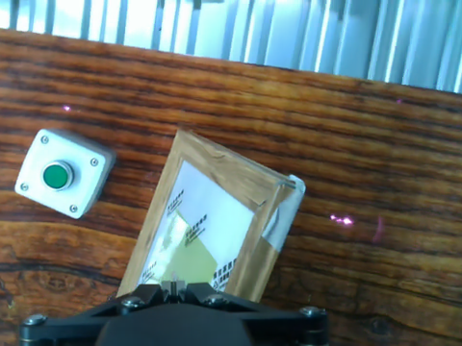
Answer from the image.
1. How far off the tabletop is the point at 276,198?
9.9 in
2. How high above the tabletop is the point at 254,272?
9.8 in
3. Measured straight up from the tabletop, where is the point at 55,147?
2.9 in
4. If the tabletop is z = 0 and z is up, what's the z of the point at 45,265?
0.0 in
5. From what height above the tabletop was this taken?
19.4 in
